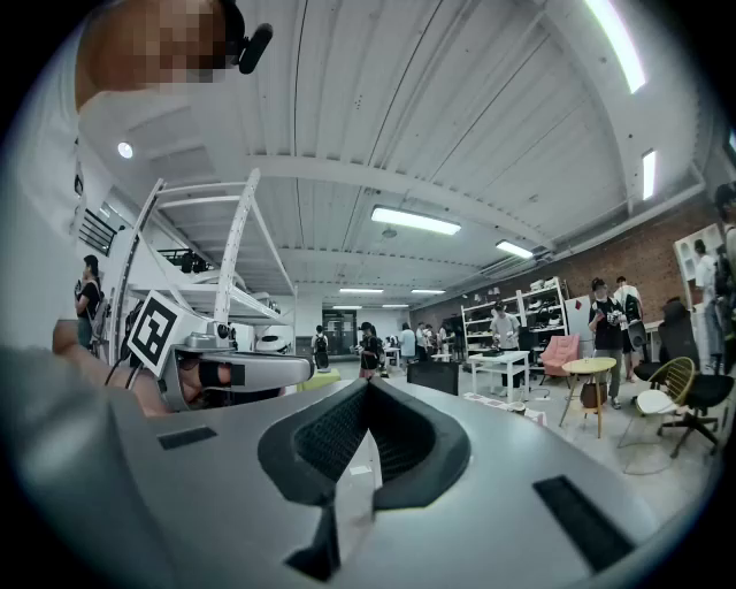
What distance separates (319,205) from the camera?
2096 mm

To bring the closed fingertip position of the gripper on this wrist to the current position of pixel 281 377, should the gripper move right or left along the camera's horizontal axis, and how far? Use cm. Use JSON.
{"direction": "left", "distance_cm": 7.9}

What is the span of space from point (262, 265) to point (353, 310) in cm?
396.8

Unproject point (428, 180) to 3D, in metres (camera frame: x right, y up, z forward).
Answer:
(0.675, 1.302, 1.733)

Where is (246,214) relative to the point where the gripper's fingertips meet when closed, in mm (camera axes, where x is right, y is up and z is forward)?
(-507, 386, 500)

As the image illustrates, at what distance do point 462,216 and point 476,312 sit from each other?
3572mm

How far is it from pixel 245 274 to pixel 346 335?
390.7cm

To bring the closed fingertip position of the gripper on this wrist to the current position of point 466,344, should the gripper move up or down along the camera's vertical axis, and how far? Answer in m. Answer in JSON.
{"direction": "down", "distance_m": 1.538}

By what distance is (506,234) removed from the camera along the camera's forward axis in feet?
8.990

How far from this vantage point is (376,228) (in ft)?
8.808

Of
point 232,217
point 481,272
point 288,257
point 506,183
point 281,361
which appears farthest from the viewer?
point 481,272

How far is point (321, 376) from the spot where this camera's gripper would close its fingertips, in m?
2.792

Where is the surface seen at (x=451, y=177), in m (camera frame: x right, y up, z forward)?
(0.939, 1.330, 1.674)

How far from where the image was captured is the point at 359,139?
4.145 feet

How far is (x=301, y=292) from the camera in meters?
4.678

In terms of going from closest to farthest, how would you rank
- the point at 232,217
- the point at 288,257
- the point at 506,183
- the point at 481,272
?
the point at 232,217 → the point at 506,183 → the point at 288,257 → the point at 481,272

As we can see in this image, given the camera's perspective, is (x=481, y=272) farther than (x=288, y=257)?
Yes

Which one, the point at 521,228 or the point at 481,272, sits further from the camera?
the point at 481,272

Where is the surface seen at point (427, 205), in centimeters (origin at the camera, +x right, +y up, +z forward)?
(78.8, 120.6, 216.4)

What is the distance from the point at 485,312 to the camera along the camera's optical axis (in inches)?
179.08

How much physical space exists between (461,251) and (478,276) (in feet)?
5.586

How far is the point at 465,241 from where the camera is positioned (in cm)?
308.5

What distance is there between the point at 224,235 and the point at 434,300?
18.869 ft

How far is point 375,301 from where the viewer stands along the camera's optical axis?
5.208 m

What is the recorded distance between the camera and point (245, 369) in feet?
0.449

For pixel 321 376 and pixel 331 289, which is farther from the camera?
pixel 331 289

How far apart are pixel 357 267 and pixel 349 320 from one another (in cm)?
176.4
